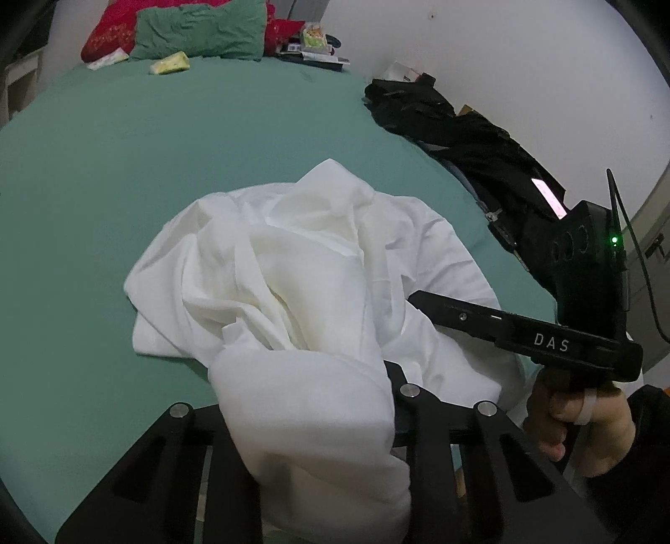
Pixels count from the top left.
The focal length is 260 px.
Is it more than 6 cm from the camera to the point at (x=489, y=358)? Yes
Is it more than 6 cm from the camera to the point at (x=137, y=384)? Yes
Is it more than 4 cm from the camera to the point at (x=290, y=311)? Yes
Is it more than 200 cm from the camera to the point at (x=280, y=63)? No
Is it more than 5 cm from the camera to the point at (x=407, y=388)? Yes
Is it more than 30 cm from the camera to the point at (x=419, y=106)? Yes
